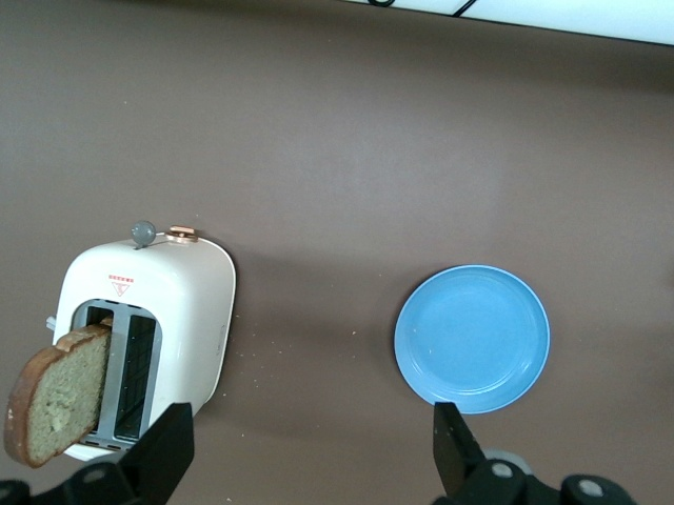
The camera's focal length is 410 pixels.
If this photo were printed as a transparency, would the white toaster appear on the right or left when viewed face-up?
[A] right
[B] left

[B] left

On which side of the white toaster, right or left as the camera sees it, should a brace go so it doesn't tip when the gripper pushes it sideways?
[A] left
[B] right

[A] left

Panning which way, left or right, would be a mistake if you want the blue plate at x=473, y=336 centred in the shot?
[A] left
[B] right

[A] left

